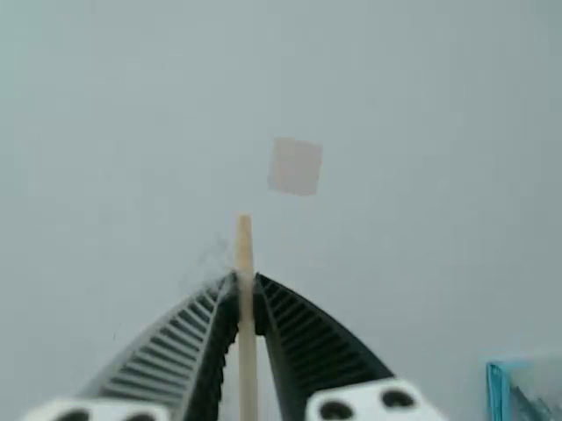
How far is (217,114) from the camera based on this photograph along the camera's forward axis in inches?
15.66

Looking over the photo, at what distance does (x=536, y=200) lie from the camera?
1.639 ft

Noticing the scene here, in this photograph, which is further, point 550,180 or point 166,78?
point 550,180

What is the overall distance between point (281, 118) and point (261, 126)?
2.4 cm

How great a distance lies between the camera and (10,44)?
344 mm

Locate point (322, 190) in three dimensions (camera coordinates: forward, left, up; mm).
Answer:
(435, -47, 25)

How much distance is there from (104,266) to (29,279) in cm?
6.4

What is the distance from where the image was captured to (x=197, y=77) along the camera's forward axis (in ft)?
1.282

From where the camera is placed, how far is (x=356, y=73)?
0.433m

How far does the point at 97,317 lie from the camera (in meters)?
0.385

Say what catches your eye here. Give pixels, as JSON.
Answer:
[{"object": "single chopstick", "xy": [243, 246]}]

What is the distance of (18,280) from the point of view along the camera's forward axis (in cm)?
36.3

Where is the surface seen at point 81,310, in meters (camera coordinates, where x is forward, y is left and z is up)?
(0.380, 0.189, -0.092)

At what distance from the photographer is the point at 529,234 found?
0.503 meters

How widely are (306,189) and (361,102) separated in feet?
0.372

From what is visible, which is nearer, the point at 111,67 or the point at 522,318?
the point at 111,67

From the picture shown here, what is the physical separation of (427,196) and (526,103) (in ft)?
0.551
